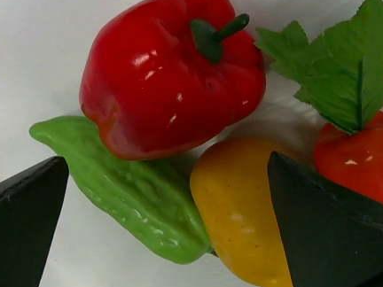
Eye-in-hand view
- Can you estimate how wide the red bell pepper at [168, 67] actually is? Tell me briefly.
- Close to 8.7cm.
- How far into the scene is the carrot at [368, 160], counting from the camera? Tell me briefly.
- Close to 15.2cm.
